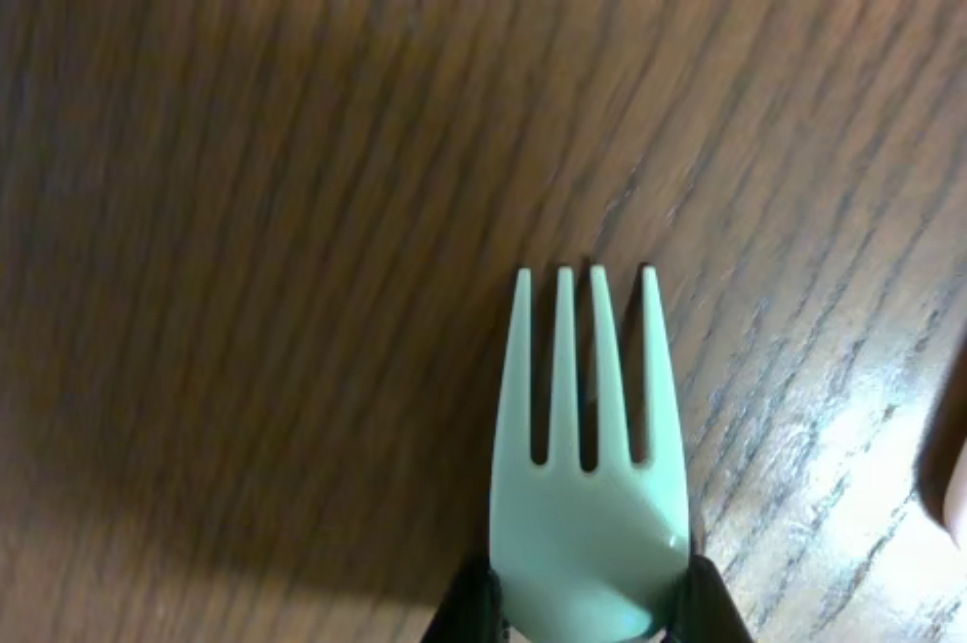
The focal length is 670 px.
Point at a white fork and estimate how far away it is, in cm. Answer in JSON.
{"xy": [586, 525], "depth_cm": 8.5}
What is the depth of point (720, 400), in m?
0.089
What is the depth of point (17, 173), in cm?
8.1
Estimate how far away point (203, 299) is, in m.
0.086
